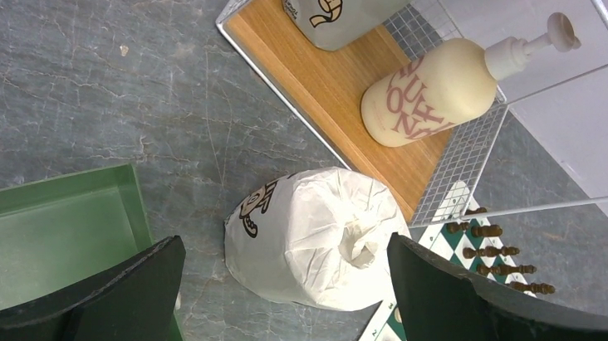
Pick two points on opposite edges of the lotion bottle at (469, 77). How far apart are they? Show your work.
Real span ≈ 7.2 cm
Edges: (447, 40), (488, 109)
Apparent span = √((488 − 447)² + (109 − 40)²) = 80 px
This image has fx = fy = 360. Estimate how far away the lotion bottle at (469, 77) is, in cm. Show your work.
Depth = focal length × real span ÷ apparent span = 360 × 7.2 ÷ 80 = 32.4 cm
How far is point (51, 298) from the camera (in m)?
0.09
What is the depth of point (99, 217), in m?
0.26
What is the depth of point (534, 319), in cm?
6.4
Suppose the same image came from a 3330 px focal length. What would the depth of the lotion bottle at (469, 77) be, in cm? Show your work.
Depth = focal length × real span ÷ apparent span = 3330 × 7.2 ÷ 80 = 299.7 cm
